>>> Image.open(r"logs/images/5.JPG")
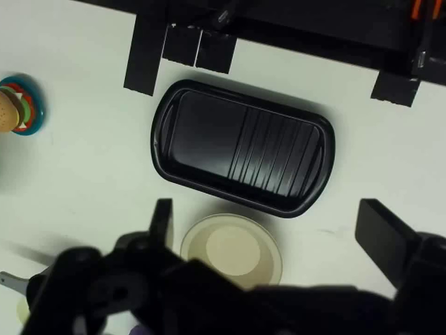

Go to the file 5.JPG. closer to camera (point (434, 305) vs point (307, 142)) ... point (434, 305)
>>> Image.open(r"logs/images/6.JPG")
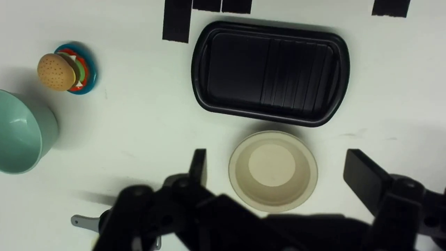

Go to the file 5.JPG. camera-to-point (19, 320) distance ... 0.653 m
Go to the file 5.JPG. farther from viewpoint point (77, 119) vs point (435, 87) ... point (77, 119)
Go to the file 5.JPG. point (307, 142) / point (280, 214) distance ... 0.111 m
